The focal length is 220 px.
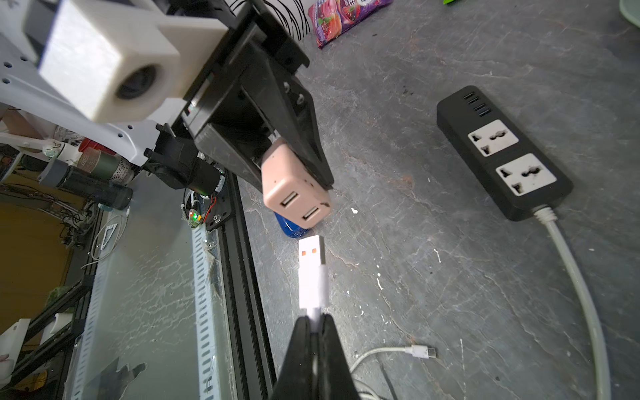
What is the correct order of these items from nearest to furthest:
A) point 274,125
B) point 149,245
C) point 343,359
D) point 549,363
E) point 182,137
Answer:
point 343,359 → point 274,125 → point 182,137 → point 549,363 → point 149,245

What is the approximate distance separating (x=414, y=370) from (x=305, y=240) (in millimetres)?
221

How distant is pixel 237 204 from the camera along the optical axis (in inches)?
17.72

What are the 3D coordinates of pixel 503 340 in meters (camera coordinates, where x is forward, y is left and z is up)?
(0.206, -0.176, -0.121)

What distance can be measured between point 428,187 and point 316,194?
0.216 m

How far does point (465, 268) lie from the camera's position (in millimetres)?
239

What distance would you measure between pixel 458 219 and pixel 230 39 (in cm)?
27.5

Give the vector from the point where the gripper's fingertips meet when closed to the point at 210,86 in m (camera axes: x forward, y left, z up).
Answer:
(0.044, 0.065, 0.116)

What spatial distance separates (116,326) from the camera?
48.5cm

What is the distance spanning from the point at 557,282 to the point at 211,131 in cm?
31.4

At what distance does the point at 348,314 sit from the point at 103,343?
22.22 inches

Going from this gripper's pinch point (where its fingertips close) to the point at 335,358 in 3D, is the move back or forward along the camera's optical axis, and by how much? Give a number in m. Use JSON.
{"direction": "back", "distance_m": 0.026}

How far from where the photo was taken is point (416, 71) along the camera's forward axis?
0.366 m

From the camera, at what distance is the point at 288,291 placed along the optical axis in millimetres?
328

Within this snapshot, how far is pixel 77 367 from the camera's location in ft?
1.639

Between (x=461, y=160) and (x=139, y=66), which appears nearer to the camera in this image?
(x=139, y=66)

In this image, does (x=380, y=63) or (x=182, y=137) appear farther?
(x=380, y=63)

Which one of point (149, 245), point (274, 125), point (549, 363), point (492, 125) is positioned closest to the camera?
point (274, 125)

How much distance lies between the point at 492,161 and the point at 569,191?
63 millimetres

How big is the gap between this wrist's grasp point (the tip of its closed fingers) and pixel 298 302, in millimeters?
235

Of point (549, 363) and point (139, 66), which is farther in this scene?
point (549, 363)

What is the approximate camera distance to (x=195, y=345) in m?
0.365

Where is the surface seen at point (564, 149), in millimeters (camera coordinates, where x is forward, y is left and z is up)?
(237, -266, 50)

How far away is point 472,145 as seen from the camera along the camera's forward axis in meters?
0.254

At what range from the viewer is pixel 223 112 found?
0.474 feet

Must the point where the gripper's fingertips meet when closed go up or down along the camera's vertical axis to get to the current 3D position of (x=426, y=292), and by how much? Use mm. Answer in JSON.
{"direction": "down", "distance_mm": 46}

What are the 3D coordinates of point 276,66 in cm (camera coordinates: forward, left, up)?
(13.6, 2.2, 7.5)
